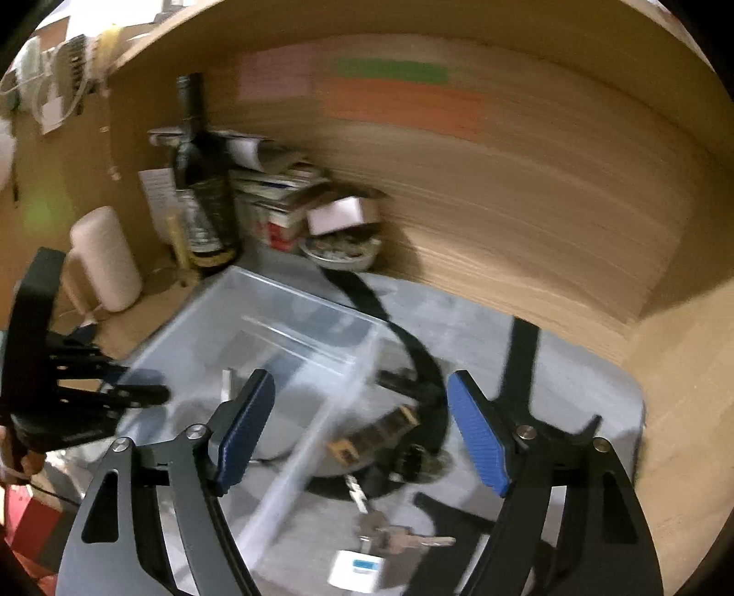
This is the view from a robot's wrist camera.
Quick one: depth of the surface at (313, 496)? Approximately 0.187 metres.
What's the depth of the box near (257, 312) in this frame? Approximately 0.295 metres.
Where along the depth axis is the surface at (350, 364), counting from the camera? Approximately 0.274 metres.
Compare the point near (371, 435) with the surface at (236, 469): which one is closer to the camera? The surface at (236, 469).
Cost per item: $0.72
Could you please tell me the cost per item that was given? $0.72 per item
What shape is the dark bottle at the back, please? It is tall and roughly cylindrical, narrowing to a slim neck at the top.
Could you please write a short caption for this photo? A gripper reaches over a cluttered desk with keys, a container and a dark bottle.
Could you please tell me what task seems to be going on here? A gripper with open jaws seems to be getting ready to pick up or sort small items on a desk.
